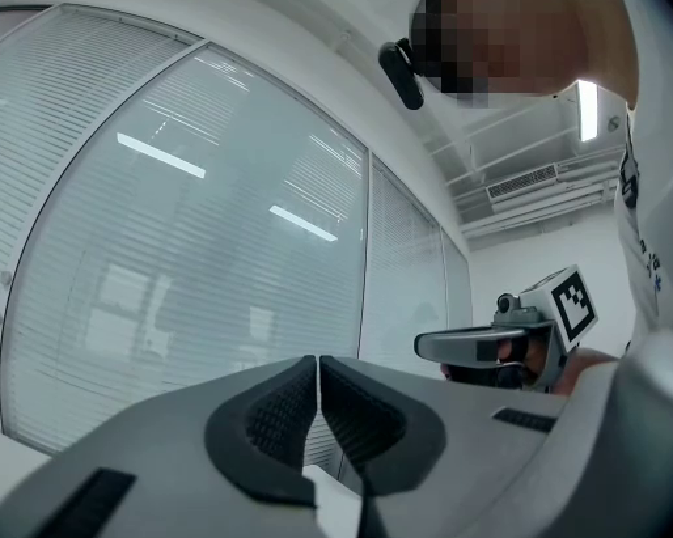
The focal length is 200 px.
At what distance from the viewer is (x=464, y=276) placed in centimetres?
203.0

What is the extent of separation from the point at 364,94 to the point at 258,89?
1.051 m

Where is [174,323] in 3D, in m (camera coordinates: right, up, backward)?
(-0.369, -0.132, -0.363)

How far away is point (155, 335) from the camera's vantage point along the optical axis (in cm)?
32.8

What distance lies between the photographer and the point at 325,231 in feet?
2.373

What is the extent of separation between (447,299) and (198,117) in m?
1.841

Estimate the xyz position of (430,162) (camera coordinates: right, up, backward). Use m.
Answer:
(1.079, 1.182, -1.986)

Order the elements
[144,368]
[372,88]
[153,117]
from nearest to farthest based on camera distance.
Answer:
[144,368], [153,117], [372,88]

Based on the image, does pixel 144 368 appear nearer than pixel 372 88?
Yes

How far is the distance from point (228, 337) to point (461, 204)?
2.987m

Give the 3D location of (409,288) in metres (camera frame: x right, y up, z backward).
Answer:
(0.401, -0.109, -1.069)

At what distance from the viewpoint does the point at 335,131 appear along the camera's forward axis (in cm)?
89.1

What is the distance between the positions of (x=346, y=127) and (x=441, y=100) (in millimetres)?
1347

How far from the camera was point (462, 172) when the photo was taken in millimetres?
2168

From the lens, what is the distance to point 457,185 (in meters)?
2.296

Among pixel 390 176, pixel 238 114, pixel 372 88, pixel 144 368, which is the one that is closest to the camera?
pixel 144 368

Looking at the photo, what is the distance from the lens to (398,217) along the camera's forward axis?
1.140 m

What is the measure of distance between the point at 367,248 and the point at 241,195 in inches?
21.83

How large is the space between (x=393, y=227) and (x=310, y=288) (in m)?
0.656

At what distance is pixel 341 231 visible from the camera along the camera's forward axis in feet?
2.560

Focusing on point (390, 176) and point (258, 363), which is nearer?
point (258, 363)

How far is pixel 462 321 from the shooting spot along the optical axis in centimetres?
176.7
